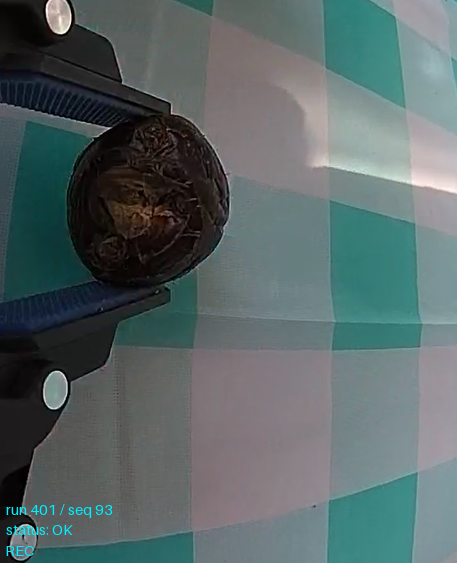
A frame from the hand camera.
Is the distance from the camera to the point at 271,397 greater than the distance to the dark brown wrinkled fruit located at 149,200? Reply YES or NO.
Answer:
YES
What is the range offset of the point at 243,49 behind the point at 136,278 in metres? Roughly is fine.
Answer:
0.06 m
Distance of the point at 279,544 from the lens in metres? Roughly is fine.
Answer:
0.16 m
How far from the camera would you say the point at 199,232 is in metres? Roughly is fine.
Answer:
0.11 m
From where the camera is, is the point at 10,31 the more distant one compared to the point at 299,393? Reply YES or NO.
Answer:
NO
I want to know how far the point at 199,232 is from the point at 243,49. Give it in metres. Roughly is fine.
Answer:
0.10 m
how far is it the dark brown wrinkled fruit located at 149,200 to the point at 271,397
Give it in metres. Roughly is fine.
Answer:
0.09 m
